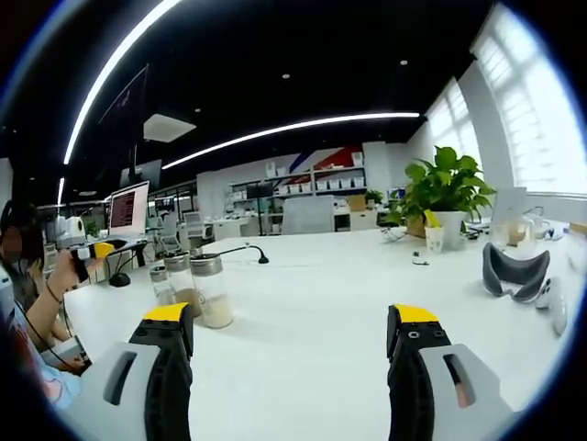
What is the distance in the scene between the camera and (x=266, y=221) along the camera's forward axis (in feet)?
17.188

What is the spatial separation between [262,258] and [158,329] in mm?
589

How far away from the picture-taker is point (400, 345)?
0.065m

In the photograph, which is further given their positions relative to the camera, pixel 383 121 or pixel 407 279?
pixel 383 121

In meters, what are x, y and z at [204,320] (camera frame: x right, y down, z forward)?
(-0.154, 0.176, 0.282)

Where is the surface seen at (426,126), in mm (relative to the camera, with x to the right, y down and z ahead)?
(2974, -2064, 3148)

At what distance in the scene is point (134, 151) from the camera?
685 mm

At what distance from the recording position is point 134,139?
0.501m

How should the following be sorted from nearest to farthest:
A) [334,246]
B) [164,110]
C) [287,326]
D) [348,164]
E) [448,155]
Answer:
[287,326], [448,155], [334,246], [164,110], [348,164]

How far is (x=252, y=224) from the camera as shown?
441.3 centimetres

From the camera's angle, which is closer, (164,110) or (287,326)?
(287,326)

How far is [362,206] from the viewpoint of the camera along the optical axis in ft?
9.416

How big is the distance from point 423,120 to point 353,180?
2.478 metres

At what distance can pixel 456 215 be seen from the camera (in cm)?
47.5

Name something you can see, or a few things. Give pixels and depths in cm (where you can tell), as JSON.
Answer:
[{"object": "plant", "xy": [445, 188], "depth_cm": 48.1}, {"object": "headset", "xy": [515, 273]}]

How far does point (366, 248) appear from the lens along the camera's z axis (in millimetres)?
700

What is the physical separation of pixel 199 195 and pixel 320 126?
3978 mm

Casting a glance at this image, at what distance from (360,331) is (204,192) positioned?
594.0cm
